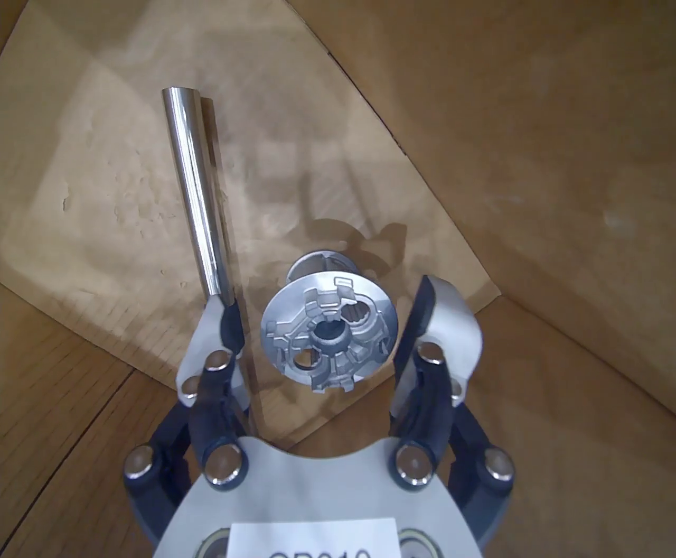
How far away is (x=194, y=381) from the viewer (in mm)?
85

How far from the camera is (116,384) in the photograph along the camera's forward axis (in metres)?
0.17

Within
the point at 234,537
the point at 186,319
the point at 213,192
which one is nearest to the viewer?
the point at 234,537

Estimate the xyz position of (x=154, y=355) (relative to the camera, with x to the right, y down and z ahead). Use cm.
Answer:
(-12.2, 5.0, 18.1)

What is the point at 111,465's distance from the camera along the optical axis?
144mm

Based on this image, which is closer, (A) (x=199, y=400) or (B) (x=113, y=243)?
(A) (x=199, y=400)

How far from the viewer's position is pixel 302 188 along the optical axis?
14.9 cm

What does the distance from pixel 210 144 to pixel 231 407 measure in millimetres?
128

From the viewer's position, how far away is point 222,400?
7.6 centimetres

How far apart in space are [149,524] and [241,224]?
0.13 metres

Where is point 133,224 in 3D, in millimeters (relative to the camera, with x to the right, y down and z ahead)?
(-110, -34, 143)

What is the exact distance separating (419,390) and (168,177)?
6.13 inches

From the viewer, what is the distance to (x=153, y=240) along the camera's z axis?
148 millimetres

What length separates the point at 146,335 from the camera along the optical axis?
0.17 metres

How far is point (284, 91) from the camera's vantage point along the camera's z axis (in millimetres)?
124

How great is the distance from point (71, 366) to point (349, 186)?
0.20m

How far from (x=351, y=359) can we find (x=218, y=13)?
0.555 ft

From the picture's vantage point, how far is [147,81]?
115mm

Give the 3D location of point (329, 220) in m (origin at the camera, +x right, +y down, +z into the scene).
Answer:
(0.001, -0.038, 0.160)

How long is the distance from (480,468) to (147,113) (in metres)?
0.20

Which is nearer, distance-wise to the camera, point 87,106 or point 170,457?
point 170,457

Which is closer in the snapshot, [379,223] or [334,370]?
[334,370]

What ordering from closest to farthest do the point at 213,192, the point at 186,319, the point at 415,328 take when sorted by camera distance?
1. the point at 415,328
2. the point at 213,192
3. the point at 186,319
